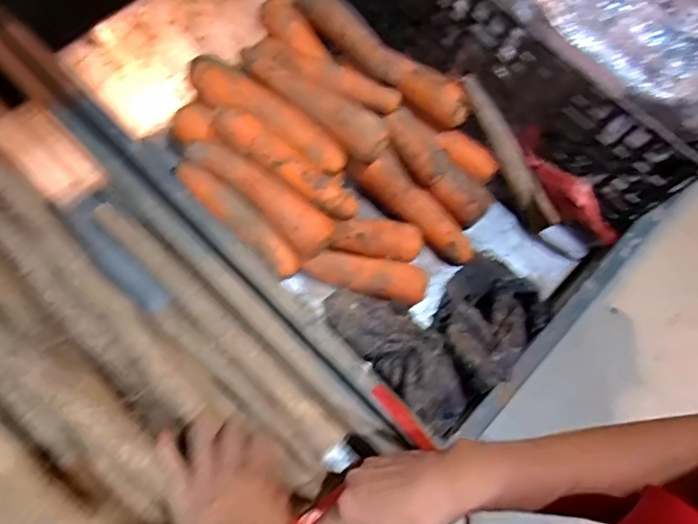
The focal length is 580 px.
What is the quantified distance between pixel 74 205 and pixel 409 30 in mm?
442

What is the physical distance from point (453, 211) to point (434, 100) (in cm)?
13.3

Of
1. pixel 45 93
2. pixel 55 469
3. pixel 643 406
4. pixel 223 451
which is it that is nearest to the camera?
pixel 55 469

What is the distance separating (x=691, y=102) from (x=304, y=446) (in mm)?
511

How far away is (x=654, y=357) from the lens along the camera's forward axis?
1461 millimetres

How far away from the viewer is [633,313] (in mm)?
1490

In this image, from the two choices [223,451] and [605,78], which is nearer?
[223,451]

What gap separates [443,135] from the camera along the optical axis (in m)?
0.68

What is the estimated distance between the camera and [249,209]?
59.3cm

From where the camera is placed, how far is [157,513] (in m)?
0.44

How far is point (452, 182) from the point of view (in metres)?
0.65

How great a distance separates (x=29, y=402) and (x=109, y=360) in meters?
0.10

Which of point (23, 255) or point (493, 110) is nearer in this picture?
point (23, 255)

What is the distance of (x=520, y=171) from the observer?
0.66 metres

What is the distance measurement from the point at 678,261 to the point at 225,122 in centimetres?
140.0

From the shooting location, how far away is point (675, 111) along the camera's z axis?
0.57 meters

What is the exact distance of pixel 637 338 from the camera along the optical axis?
4.859 ft

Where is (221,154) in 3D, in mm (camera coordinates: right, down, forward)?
(-134, -113, 607)

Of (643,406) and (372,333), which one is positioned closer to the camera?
(372,333)

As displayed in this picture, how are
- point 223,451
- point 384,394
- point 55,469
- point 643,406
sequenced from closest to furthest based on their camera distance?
point 55,469 < point 223,451 < point 384,394 < point 643,406

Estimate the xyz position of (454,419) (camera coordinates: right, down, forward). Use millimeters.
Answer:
(101, 151, 551)

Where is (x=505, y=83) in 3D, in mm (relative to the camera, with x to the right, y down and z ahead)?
(168, -191, 616)

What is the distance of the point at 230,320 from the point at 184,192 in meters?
0.14
